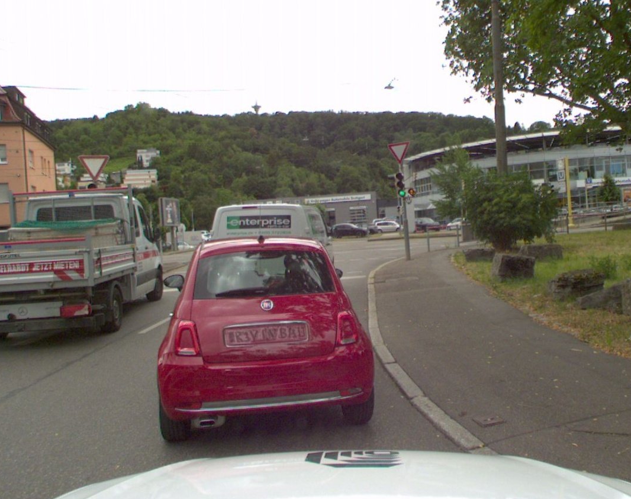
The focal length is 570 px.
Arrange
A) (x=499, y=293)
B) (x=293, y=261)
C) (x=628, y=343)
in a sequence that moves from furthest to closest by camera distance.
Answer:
(x=499, y=293) > (x=628, y=343) > (x=293, y=261)

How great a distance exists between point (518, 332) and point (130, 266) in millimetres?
6542

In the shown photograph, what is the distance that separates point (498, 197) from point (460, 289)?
7.99 m

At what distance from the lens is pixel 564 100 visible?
58.5 feet

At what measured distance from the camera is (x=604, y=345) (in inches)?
239

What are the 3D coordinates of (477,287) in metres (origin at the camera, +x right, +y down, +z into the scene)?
(3.13, 0.72, 10.87)

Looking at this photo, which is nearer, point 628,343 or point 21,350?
point 628,343

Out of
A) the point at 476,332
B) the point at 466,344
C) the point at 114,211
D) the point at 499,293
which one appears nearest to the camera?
the point at 466,344

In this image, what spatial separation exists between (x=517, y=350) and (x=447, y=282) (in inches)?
234

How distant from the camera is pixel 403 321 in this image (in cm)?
831

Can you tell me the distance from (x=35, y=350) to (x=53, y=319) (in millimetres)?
535

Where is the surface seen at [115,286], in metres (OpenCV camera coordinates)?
(-3.20, 0.58, 9.47)

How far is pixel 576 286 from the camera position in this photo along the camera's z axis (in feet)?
27.7

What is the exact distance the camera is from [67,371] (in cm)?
735

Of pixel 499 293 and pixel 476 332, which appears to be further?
pixel 499 293

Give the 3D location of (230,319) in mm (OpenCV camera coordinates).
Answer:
(-605, 502, 4224)

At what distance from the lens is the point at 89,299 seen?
948cm

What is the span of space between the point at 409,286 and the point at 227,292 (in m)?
8.31

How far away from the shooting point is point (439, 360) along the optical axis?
5.98 metres

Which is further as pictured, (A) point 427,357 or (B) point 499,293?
(B) point 499,293

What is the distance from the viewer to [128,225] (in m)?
10.6

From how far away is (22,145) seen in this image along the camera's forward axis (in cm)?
4920

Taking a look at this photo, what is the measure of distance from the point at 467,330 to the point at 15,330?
6019 millimetres
